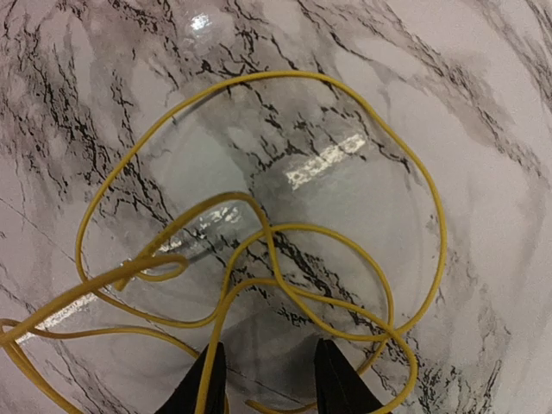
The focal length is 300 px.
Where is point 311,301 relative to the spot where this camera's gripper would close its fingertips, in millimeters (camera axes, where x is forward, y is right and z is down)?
(1, 13, -20)

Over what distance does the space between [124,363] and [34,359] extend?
5.2cm

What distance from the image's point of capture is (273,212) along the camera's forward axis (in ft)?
0.309

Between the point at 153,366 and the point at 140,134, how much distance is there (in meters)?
0.084

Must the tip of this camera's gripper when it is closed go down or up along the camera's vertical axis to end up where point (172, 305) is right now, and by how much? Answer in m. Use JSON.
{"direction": "up", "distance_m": 0.017}

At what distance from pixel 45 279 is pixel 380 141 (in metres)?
0.137

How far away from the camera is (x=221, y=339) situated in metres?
0.095

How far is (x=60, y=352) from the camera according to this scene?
0.094 meters

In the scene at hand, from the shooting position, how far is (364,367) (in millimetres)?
96

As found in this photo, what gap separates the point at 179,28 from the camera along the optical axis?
0.093 m

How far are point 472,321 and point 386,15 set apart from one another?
0.127m

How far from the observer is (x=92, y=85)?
3.64 inches

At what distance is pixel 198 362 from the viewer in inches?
3.05

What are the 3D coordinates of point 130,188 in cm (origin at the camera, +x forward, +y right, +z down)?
(9.3, -4.7, -0.6)

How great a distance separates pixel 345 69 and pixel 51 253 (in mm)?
129

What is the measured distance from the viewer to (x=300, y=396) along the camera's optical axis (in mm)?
95

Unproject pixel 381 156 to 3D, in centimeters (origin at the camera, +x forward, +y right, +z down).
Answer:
(9.5, 3.8, -1.6)

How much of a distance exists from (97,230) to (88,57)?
0.068 metres

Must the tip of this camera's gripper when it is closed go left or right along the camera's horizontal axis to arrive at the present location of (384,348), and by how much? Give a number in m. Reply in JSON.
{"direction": "right", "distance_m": 0.041}

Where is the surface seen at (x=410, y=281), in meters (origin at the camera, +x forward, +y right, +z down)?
(0.095, 0.050, 0.027)

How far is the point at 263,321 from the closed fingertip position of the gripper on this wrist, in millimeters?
13

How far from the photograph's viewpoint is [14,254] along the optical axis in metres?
0.093
